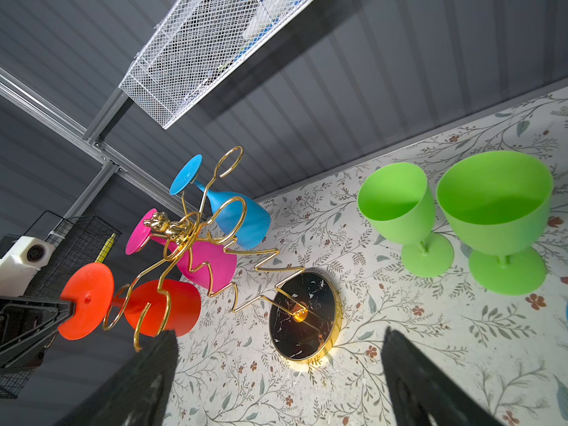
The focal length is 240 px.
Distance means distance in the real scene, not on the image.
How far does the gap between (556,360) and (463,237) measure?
15.8 centimetres

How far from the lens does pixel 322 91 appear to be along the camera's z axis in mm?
515

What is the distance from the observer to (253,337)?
0.527m

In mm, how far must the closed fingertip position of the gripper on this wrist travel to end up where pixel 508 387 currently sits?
327

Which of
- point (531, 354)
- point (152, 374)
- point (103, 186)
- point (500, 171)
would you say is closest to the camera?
point (152, 374)

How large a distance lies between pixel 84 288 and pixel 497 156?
462mm

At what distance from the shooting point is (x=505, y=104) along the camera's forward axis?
439 millimetres

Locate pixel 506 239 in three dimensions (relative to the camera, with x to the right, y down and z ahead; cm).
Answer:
(20.3, 2.2, 21.9)

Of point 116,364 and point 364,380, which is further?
point 116,364

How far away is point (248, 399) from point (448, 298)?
39.0 centimetres

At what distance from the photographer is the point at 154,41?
0.469 metres

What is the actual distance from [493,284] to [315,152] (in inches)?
17.91

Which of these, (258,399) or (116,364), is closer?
(258,399)

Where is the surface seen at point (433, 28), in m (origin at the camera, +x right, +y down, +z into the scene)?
(0.252, -0.289, 0.398)

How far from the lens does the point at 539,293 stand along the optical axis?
288 mm

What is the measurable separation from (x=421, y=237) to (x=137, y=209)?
90.3 cm

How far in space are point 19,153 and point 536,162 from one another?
106.6cm

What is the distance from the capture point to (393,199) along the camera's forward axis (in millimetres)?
342

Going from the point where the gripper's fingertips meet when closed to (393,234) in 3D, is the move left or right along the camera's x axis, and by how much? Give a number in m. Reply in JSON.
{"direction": "right", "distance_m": 0.137}

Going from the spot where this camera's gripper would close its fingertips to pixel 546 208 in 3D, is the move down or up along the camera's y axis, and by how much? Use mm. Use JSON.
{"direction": "up", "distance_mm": 52}

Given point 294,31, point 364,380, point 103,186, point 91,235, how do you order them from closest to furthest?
point 364,380, point 294,31, point 91,235, point 103,186

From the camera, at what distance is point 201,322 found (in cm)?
66.5

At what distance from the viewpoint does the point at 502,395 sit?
0.875ft

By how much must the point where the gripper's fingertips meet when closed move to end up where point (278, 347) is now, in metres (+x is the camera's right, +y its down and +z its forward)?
(-0.010, 0.185, 0.356)

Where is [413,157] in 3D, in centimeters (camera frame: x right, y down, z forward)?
(27.3, -11.1, 50.6)

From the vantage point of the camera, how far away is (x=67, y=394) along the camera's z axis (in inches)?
24.84

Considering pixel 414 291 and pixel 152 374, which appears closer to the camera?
pixel 152 374
